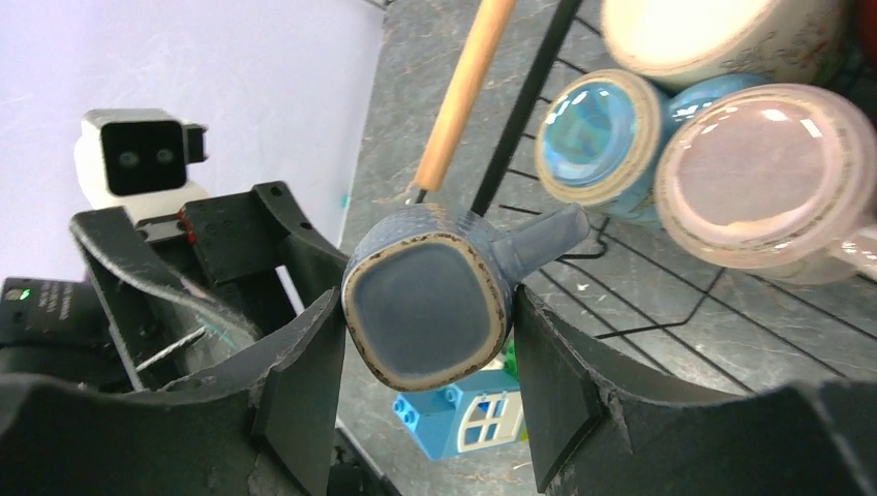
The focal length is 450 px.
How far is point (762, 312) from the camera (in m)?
0.304
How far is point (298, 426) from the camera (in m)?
0.089
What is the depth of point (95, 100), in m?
0.622
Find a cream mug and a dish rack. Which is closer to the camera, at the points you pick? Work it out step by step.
Cream mug: pixel (684, 41), depth ≈ 23.1 cm
Dish rack: pixel (738, 333), depth ≈ 31.5 cm
Comparison: 23.1 < 31.5
Closer: cream mug
